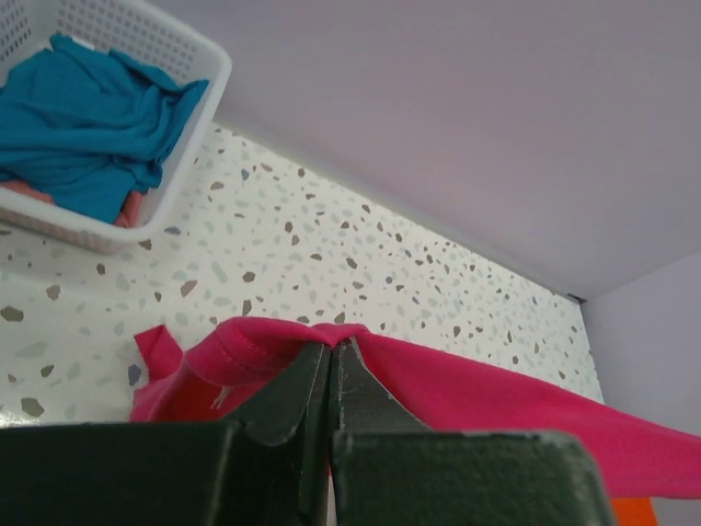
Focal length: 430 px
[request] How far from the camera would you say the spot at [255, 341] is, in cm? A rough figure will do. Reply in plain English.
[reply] Roughly 14 cm.
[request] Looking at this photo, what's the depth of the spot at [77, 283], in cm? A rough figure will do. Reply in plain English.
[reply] 44 cm.
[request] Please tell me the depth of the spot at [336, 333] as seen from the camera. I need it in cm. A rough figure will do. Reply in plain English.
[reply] The spot at [336, 333] sits about 14 cm away.
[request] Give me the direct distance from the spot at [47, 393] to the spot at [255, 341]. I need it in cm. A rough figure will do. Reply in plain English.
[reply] Around 37 cm, point to point.
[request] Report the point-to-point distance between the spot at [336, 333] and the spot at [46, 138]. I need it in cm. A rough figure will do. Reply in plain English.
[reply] Looks like 39 cm.
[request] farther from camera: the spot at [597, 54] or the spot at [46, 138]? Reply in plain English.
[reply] Probably the spot at [597, 54].
